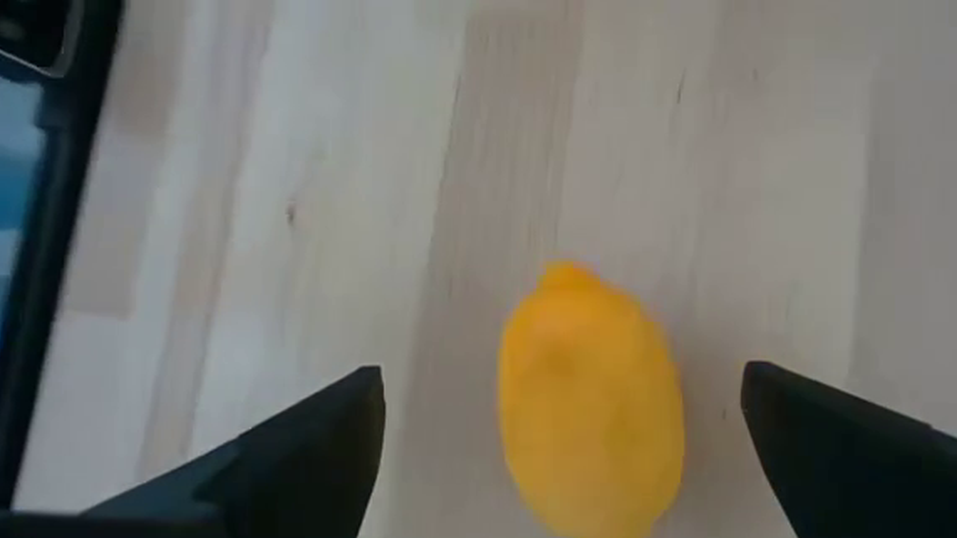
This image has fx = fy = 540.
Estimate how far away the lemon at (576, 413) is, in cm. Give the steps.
Real size ≈ 4.8 cm
Edge pixels: (498, 413), (682, 413)
Apparent size = 682 - 498 = 184 px
Distance from the camera = focal length · real size / apparent size = 540 · 4.8 / 184 = 14.1 cm
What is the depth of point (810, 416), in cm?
8.5
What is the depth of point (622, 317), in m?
0.135
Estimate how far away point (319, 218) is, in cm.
21.4
